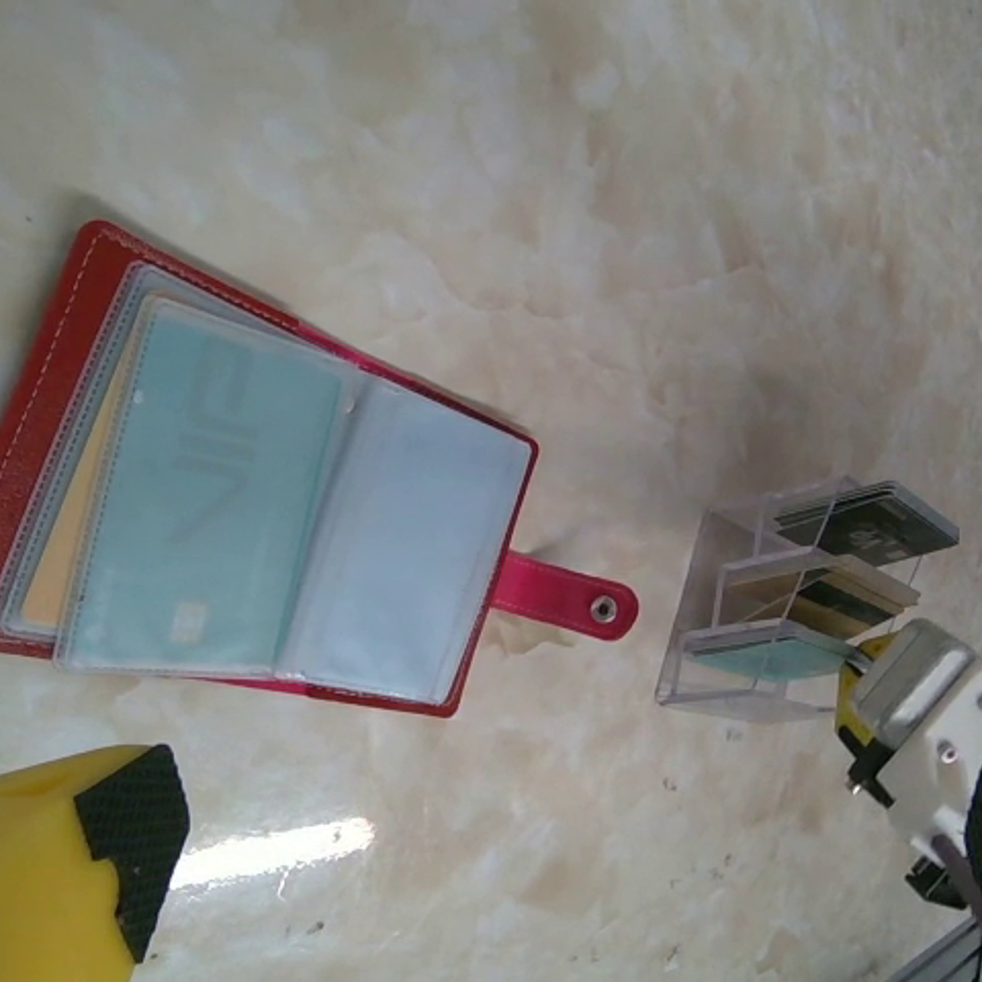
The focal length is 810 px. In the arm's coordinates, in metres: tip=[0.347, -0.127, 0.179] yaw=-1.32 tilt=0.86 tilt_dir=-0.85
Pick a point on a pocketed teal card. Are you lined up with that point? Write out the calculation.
Pocketed teal card: pixel (217, 461)
Going straight down, the gripper lands at: (135, 586)
Error right in the picture ~ 0.022 m
Error up in the picture ~ 0.032 m
Picture right, in the arm's axes = (cos(yaw), sin(yaw)) = (cos(-1.32), sin(-1.32)) = (0.248, -0.969)
Picture up, in the arm's axes = (-sin(yaw), cos(yaw)) = (0.969, 0.248)
Move = error right * picture right + error up * picture up = 0.022 * (0.248, -0.969) + 0.032 * (0.969, 0.248) = (0.036, -0.013) m
New position = tip + move = (0.347, -0.127) + (0.036, -0.013) = (0.383, -0.140) m
Length of the move = sqrt(0.036**2 + (-0.013)**2) = 0.038 m
Lined up (within 0.02 m)? 0.038 >= 0.02, so no
